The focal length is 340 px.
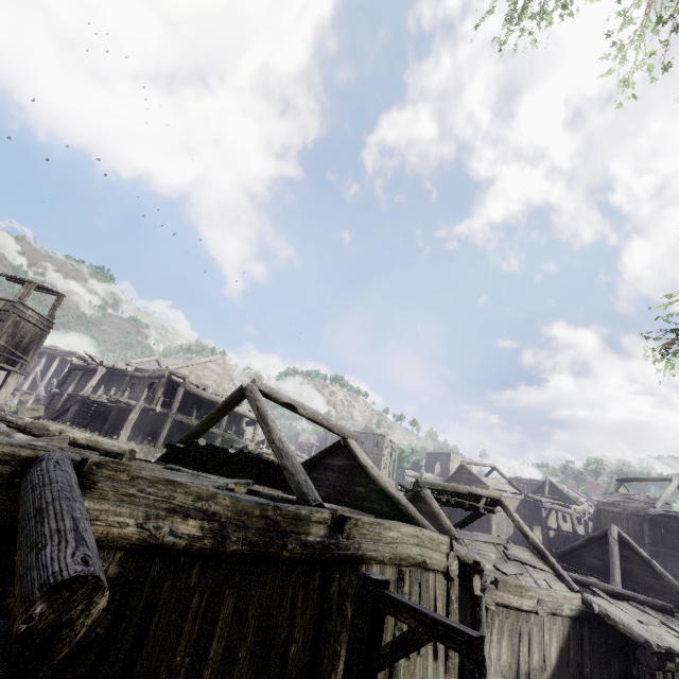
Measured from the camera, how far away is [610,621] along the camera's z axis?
12875mm

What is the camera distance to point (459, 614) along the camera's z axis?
510 inches

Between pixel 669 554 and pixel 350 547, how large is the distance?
1341 inches

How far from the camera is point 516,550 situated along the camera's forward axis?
599 inches

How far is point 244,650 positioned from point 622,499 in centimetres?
4090

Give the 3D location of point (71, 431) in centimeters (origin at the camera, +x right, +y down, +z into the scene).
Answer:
(-770, 264, 976)

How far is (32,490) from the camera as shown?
2867 mm

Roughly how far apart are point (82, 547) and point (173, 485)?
2497mm

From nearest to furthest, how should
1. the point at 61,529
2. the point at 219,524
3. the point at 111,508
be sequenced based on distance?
the point at 61,529
the point at 111,508
the point at 219,524

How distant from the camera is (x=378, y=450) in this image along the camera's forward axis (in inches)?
1951

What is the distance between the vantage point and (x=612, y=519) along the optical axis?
105 feet

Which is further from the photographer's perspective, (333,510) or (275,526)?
(333,510)

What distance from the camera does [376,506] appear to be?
11148mm

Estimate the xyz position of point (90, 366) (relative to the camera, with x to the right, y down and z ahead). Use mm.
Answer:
(-18984, 2064, 25906)

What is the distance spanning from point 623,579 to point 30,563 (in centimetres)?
2892

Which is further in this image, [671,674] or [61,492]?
[671,674]

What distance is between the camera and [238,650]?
4.78m

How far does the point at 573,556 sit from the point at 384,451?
2801 centimetres

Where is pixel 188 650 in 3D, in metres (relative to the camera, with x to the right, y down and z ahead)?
(-1.93, 3.98, 4.34)

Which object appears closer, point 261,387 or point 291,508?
point 291,508

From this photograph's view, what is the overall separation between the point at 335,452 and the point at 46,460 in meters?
11.0

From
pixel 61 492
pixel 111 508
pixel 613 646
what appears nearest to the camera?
pixel 61 492

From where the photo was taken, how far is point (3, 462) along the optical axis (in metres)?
3.41
